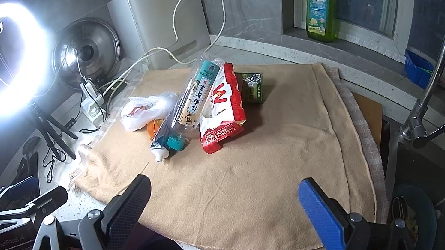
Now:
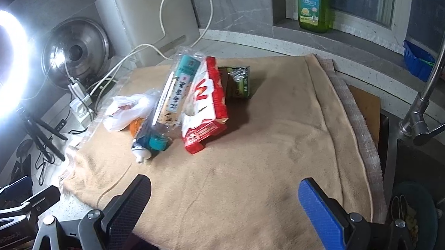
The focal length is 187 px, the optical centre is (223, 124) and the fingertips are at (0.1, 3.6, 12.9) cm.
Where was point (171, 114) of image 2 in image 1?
[191, 115]
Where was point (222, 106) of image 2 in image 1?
[240, 109]
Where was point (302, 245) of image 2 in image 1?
[313, 236]
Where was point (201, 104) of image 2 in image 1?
[220, 107]
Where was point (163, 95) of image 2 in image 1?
[183, 97]
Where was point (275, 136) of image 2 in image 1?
[287, 138]
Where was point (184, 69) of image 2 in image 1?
[205, 74]
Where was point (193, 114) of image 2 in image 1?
[210, 116]
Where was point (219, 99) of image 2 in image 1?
[237, 102]
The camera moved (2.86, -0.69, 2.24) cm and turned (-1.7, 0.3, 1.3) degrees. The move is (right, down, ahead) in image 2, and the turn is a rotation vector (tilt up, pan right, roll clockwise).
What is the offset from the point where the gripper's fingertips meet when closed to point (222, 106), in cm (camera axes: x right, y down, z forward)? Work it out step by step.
Same point in image 1: (240, 109)
Lens distortion: small
With the camera's turn undone = (240, 109) rotated by (1.7, -0.3, -1.3) degrees = (239, 103)
Shift in x = 239 - 222 = 17 px
Pixels from centre = 239 - 223 = 16 px
Depth = (focal length * move right - pixels from centre * move ahead) / shift = (187 * 2.86 - 16 * 2.24) / 17 = (534.82 - 35.84) / 17 = 498.98 / 17 = 29.4 cm
Right of the camera = (x - centre x) * depth / focal length = (222 - 223) * 29.4 / 187 = -0.2 cm
Down from the camera = (y - centre y) * depth / focal length = (106 - 124) * 29.4 / 187 = -2.8 cm
Offset = (right, down, depth) - fingertips = (-0.2, -2.8, 29.4) - (0.1, 3.6, 12.9) = (-0.3, -6.4, 16.5) cm
If I closed now, would that point be between the fingertips? no
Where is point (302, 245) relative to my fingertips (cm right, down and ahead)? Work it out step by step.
Same point in image 1: (313, 236)
Lens distortion: significant, but it mostly cancels in the depth
With the camera's turn undone = (313, 236) rotated by (1.7, -0.3, -1.3) degrees = (313, 226)
Shift in y = 226 - 245 = -19 px
Pixels from centre = 226 - 124 = 102 px
Depth = (focal length * move down - pixels from centre * move ahead) / shift = (187 * (-0.69) - 102 * 2.24) / (-19) = (-129.03 - 228.48) / (-19) = -357.51 / (-19) = 18.8 cm
Right of the camera ≈ 10.2 cm
Down from the camera ≈ 15.6 cm
Offset = (right, down, depth) - fingertips = (10.2, 15.6, 18.8) - (0.1, 3.6, 12.9) = (10.1, 12.0, 5.9) cm
If I closed now, would that point be between the fingertips? no
